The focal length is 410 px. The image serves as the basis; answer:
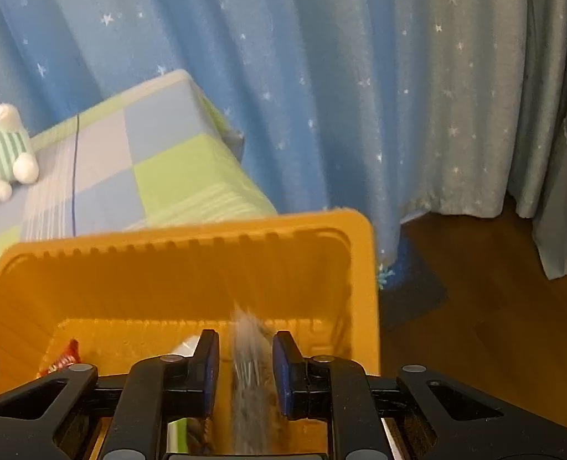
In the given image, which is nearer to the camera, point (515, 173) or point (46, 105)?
point (46, 105)

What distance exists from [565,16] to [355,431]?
1.05m

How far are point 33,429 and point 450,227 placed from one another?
130.8 cm

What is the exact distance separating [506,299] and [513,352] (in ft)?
0.53

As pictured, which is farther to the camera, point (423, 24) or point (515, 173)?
point (515, 173)

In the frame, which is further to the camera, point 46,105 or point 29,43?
point 46,105

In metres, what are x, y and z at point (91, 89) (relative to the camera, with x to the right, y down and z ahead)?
(-0.326, -0.247, 0.639)

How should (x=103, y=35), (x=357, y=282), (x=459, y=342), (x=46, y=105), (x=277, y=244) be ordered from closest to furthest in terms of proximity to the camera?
(x=357, y=282)
(x=277, y=244)
(x=103, y=35)
(x=46, y=105)
(x=459, y=342)

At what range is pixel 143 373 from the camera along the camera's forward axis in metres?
0.08

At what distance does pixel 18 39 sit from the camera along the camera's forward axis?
54.8 cm

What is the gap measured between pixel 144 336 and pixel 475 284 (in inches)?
40.93

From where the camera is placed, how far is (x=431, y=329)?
1.03 m

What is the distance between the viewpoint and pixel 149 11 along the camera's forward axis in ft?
1.82

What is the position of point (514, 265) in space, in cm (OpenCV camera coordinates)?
(68.9, 9.8, 110.4)

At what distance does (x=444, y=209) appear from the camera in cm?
123.0

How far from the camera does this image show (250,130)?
85.5cm

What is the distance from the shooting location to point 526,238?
115.0 centimetres

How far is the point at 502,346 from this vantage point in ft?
3.12

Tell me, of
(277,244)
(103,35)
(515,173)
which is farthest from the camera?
(515,173)

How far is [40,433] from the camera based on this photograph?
56 millimetres

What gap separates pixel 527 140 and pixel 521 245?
32.4cm

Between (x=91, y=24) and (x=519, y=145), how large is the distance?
110.4 cm

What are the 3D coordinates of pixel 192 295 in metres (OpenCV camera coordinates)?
(-0.058, 0.042, 0.262)
